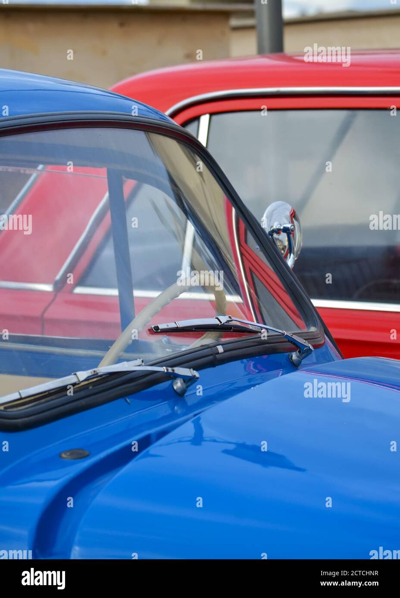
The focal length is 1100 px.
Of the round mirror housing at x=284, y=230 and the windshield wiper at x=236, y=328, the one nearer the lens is the windshield wiper.
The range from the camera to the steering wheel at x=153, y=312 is 6ft.
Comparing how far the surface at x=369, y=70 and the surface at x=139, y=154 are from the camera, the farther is the surface at x=369, y=70.
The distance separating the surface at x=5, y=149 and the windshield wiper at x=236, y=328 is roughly 2ft.
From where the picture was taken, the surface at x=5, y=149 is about 6ft away.
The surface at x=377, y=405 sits 6ft from the camera.
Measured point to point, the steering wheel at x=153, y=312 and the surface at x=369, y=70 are 5ft apart.
